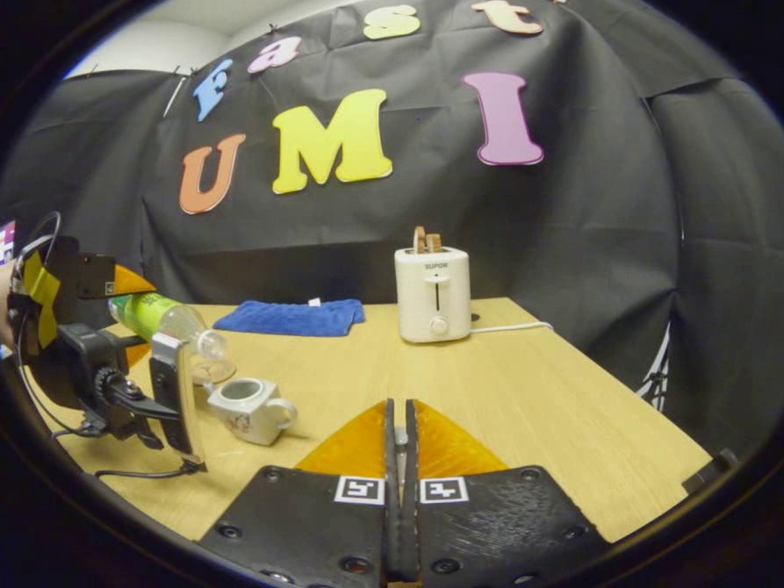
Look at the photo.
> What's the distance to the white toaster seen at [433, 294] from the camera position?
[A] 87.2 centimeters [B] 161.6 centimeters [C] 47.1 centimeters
C
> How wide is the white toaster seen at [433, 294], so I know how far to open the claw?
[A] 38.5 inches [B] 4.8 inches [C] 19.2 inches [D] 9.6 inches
B
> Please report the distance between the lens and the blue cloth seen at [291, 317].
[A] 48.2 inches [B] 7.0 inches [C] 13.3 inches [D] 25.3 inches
D
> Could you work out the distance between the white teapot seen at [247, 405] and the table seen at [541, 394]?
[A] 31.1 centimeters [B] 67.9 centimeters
A
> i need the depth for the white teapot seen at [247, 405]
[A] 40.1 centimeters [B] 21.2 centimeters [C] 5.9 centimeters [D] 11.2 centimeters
B
